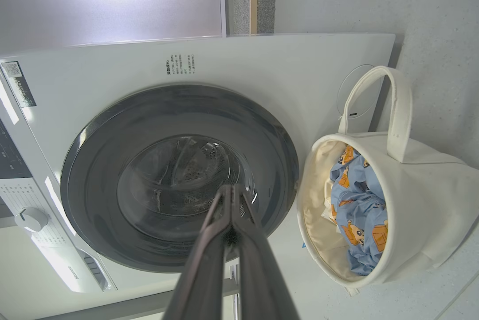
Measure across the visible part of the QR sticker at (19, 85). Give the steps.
True span ≈ 7.3 cm
Opposite edges: (8, 61), (29, 106)
Apparent span = √((29 − 8)² + (106 − 61)²) = 50 px
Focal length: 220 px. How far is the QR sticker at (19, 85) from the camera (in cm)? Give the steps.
Depth = focal length × true span / apparent span = 220 × 7.3 / 50 = 32.1 cm
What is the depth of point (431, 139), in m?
0.439
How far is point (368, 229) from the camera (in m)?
0.381
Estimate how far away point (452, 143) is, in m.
0.398
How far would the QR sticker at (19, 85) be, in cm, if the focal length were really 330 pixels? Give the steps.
Depth = focal length × true span / apparent span = 330 × 7.3 / 50 = 48.2 cm
